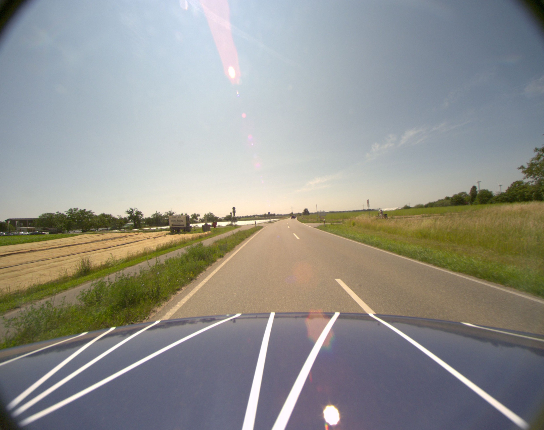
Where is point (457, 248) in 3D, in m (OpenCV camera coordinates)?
(8.10, 1.36, 8.41)

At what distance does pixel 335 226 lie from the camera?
22568 mm

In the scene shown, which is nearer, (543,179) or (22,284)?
(22,284)

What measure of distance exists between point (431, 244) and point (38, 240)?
65452 mm

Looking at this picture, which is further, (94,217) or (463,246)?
(94,217)

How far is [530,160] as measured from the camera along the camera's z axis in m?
19.4

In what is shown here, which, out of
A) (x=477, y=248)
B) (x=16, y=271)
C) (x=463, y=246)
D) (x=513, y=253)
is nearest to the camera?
(x=513, y=253)

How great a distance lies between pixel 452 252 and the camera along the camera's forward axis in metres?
8.01

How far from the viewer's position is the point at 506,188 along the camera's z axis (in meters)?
77.3

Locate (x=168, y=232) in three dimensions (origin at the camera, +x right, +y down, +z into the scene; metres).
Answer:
(-18.82, 2.71, 34.33)

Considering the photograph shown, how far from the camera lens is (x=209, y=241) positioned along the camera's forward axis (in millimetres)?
16961

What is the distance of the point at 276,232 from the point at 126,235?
3341cm

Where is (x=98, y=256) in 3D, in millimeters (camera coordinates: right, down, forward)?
(-13929, 3119, 15263)

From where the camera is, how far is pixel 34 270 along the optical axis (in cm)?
1148

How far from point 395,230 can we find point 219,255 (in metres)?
12.7

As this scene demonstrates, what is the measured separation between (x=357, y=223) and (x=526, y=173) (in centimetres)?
1902

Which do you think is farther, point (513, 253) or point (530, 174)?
point (530, 174)

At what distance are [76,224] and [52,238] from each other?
23352 millimetres

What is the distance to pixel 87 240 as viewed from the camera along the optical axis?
31.7m

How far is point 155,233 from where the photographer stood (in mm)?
35768

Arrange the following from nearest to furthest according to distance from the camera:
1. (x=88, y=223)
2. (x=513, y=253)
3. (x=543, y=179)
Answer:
(x=513, y=253) → (x=543, y=179) → (x=88, y=223)

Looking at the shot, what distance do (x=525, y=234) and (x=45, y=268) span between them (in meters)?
25.5

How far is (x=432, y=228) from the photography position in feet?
36.5
